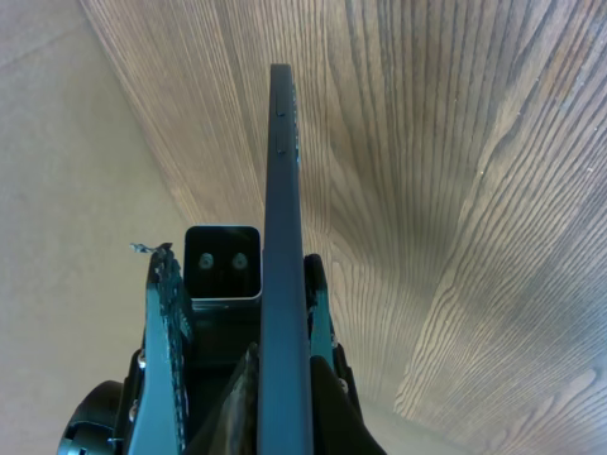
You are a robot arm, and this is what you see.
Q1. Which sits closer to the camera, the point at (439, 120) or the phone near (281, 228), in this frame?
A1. the phone near (281, 228)

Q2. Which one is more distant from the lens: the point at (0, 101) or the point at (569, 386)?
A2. the point at (569, 386)

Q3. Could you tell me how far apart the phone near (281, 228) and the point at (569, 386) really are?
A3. approx. 19.7 inches

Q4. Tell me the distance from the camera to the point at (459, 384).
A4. approx. 23.1 inches

